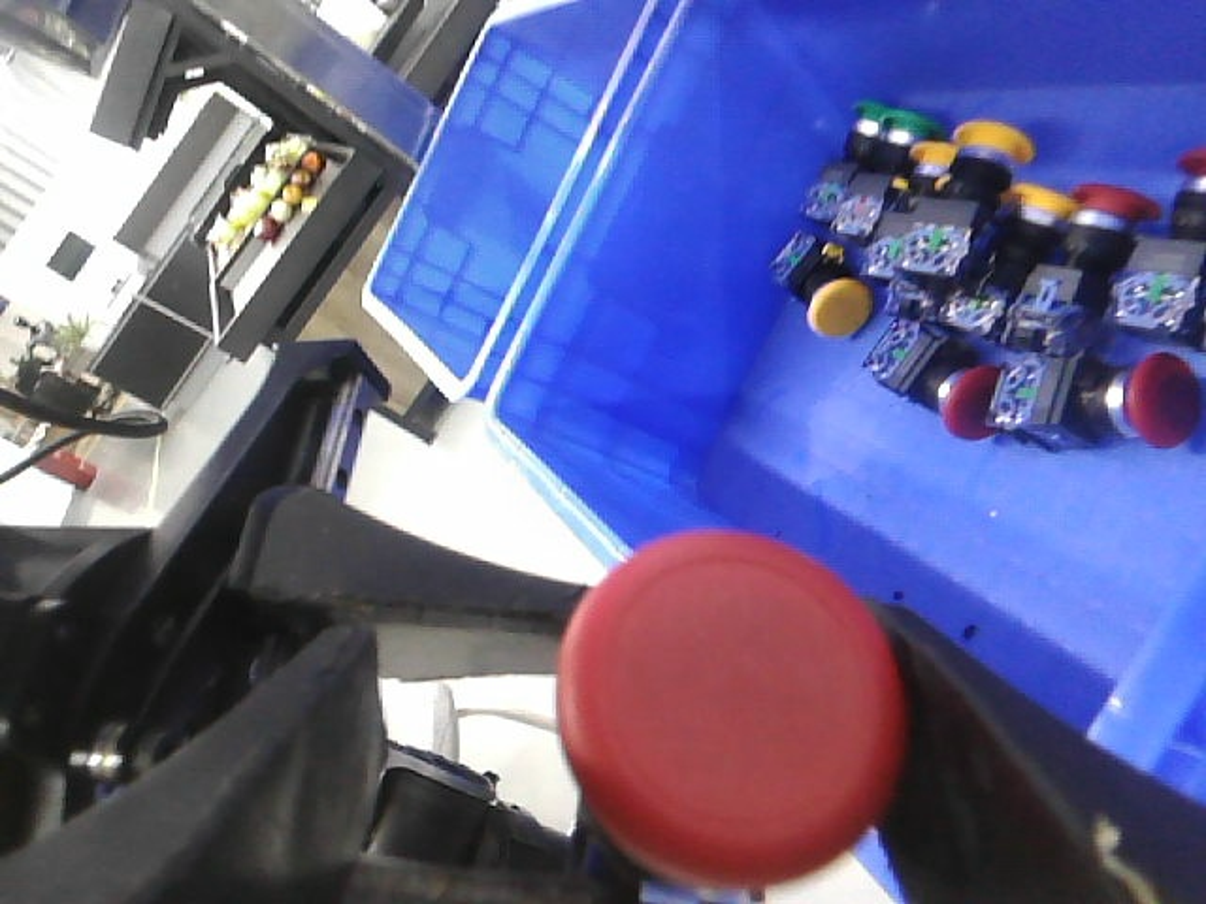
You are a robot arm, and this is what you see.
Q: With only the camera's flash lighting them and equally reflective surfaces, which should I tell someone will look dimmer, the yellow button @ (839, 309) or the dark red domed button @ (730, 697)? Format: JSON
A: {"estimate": "the yellow button"}
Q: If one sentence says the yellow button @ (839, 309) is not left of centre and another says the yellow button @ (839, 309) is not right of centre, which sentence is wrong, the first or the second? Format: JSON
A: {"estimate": "the second"}
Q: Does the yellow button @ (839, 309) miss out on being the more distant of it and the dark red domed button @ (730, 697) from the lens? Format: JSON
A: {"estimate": "no"}
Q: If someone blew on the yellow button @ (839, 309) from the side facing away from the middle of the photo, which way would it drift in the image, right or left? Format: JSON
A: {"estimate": "left"}
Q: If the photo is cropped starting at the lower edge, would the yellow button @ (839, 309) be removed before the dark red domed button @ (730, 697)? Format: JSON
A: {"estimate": "no"}
